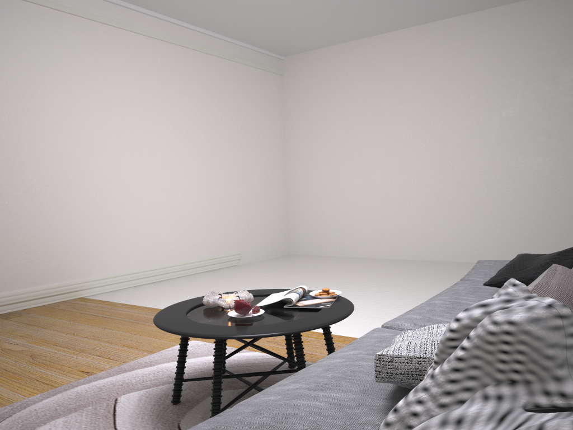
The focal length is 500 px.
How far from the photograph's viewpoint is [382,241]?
7233 millimetres

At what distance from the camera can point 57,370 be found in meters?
2.92

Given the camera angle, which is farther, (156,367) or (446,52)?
(446,52)

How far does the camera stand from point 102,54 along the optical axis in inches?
211

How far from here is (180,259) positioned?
625 centimetres

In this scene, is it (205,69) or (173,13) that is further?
(205,69)

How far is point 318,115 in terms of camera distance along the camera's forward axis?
304 inches

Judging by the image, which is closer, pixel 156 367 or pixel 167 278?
pixel 156 367

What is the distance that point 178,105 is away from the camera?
6.24 metres

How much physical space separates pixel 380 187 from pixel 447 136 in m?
1.20

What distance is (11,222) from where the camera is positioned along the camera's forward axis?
4.58 meters

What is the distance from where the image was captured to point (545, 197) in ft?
19.6

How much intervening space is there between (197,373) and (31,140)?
10.7ft

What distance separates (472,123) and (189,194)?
3.77 metres

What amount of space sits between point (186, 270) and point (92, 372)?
3.46 m

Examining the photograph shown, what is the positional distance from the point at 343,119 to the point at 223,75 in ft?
6.14

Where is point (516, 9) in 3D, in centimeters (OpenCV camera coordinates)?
(256, -251, 605)

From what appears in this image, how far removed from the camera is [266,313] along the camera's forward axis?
90.4 inches

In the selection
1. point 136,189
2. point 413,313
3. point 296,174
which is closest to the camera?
point 413,313

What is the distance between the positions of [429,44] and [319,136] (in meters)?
2.09

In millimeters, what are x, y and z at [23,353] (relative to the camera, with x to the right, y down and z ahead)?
(-1865, 911, 3273)

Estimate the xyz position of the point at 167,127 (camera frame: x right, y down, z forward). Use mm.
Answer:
(-1711, -1075, 6087)

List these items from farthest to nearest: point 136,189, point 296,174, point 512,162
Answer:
1. point 296,174
2. point 512,162
3. point 136,189
